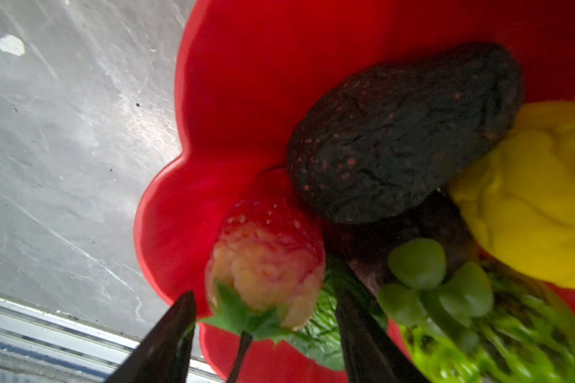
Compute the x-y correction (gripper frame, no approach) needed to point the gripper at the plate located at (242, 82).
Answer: left: 7 millimetres and up: 77 millimetres
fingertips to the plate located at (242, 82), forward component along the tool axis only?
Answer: 29 millimetres
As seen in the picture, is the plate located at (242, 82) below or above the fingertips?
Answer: above
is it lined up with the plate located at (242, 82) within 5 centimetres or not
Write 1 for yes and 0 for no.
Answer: 0
